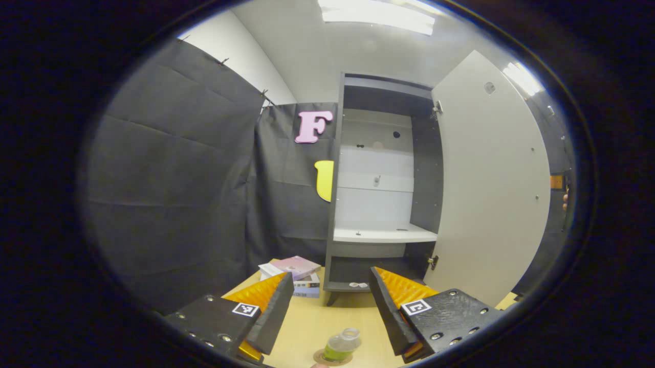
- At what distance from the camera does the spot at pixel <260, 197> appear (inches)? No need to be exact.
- 45 inches.
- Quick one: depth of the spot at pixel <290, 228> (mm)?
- 1095 millimeters.
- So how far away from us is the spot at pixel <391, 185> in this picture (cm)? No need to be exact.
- 75 centimeters.
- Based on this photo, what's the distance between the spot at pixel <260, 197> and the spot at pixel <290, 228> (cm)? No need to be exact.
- 34 centimeters.
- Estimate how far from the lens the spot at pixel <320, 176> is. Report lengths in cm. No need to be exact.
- 117 centimeters.
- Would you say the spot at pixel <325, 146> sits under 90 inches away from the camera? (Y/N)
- Y.
